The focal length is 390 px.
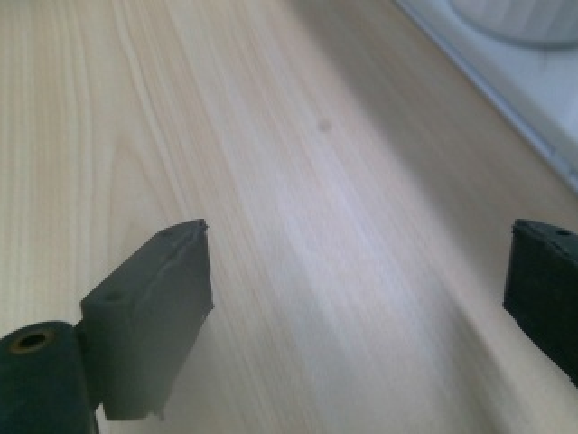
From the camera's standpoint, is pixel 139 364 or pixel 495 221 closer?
pixel 139 364

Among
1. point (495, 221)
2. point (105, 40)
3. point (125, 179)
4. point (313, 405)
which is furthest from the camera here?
point (105, 40)

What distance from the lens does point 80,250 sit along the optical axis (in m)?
0.14

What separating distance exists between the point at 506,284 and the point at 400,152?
0.242 ft

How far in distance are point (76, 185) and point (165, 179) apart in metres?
0.03

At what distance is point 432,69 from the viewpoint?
0.580ft

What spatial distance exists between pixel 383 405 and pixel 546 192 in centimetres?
9.7

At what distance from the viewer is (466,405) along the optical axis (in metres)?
0.10

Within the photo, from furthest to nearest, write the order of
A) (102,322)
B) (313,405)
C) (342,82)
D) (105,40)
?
(105,40) → (342,82) → (313,405) → (102,322)

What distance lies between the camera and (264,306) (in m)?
0.12

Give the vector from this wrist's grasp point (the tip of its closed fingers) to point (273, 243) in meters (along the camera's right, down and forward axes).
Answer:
(-0.023, 0.002, 0.024)

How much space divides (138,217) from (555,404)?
0.14 metres

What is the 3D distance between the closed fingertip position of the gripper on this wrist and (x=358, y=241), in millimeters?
22

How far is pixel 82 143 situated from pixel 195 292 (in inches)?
4.32

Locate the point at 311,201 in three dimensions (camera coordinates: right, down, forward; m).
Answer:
(0.008, -0.006, 0.143)

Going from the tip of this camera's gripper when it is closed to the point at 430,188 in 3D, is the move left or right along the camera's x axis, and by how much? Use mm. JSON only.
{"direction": "right", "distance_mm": 34}

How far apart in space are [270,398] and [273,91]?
4.95 inches

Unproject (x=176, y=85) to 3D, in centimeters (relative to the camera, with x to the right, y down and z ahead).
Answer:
(-5.1, -6.0, 18.3)

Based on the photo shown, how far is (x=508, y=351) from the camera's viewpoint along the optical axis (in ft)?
0.36

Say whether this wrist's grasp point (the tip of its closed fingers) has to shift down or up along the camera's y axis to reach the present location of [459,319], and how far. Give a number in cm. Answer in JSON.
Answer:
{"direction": "down", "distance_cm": 2.5}

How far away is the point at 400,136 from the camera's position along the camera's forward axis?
6.15 inches

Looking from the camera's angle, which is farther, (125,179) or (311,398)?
(125,179)

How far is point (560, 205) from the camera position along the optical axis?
13.3cm

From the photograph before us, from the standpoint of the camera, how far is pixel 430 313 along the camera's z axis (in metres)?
0.12

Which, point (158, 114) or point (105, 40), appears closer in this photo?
point (158, 114)

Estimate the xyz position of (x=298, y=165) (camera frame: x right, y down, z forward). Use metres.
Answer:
(0.004, -0.020, 0.152)

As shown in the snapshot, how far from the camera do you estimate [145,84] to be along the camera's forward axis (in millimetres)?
185
